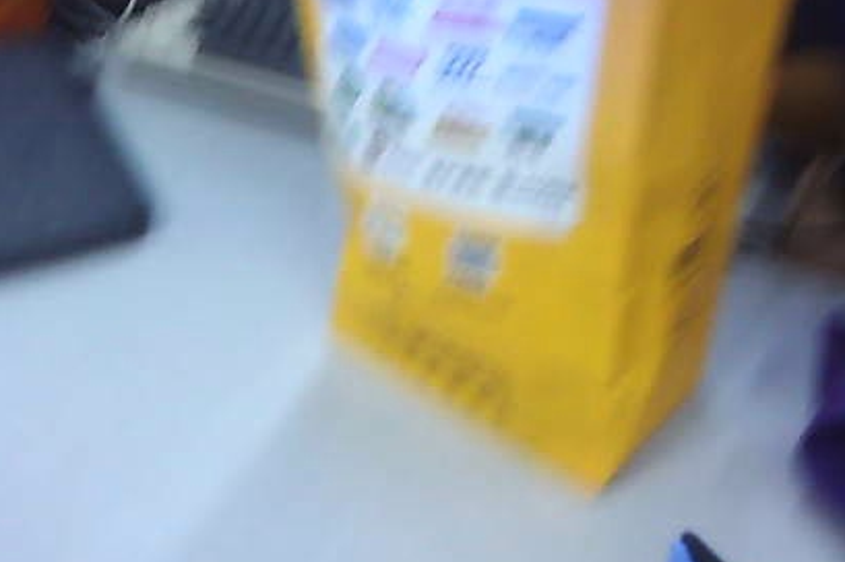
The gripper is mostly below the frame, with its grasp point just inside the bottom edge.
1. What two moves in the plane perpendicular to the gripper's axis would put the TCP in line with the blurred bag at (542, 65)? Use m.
right: 0.051, down: 0.044
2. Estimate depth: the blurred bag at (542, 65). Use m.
0.304
